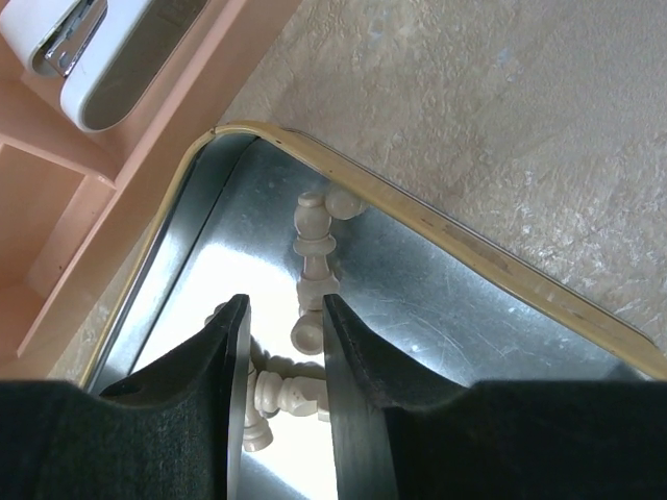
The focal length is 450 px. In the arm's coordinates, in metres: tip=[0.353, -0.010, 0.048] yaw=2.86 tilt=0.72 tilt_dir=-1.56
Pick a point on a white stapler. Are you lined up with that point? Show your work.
White stapler: pixel (99, 44)
Where the gripper would land if lowered straight down: (298, 288)
Offset right in the picture ≈ -0.049 m
Offset up in the picture ≈ 0.079 m
Picture right, in the arm's axes = (cos(yaw), sin(yaw)) = (cos(2.86), sin(2.86)) = (-0.961, 0.278)
Picture up, in the arm's axes = (-sin(yaw), cos(yaw)) = (-0.278, -0.961)
Move = offset right × picture right + offset up × picture up = -0.049 × (-0.961, 0.278) + 0.079 × (-0.278, -0.961) = (0.025, -0.090) m
New position = tip + move = (0.353, -0.010) + (0.025, -0.090) = (0.378, -0.100) m
Distance to move = √(0.025² + (-0.090)²) = 0.093 m
Lined up (within 0.02 m)? 0.093 ≥ 0.02, so no
